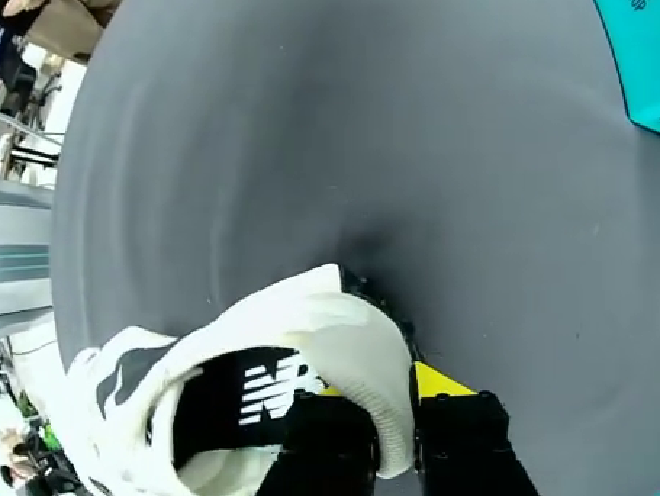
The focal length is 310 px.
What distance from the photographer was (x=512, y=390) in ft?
0.514

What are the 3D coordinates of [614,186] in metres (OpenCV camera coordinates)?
(0.188, -0.045, 0.136)

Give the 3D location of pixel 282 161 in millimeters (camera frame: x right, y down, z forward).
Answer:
(-33, -57, 196)

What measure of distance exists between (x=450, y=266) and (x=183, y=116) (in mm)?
240

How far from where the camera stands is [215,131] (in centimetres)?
21.2

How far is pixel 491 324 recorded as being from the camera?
162 millimetres

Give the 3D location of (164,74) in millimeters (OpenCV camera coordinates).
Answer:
(-175, -166, 235)

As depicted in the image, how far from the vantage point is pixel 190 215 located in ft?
0.711

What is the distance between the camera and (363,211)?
18.2 centimetres

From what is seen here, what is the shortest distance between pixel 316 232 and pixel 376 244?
38mm

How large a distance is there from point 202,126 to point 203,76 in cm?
5.2

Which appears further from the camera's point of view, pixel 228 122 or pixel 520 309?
pixel 228 122

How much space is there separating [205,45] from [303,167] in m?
0.175

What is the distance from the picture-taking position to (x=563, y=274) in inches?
5.84

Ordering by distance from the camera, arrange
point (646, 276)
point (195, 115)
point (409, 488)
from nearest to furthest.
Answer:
point (646, 276), point (409, 488), point (195, 115)

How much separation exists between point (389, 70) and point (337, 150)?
67 mm

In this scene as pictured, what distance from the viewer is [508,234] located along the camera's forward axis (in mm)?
159

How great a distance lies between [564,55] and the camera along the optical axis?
0.466ft

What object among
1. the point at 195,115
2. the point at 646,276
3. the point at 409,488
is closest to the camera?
the point at 646,276

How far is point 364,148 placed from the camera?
0.596 feet

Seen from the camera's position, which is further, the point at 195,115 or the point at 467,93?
the point at 195,115

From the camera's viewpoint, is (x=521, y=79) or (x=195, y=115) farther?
(x=195, y=115)

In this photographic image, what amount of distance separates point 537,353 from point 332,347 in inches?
5.78
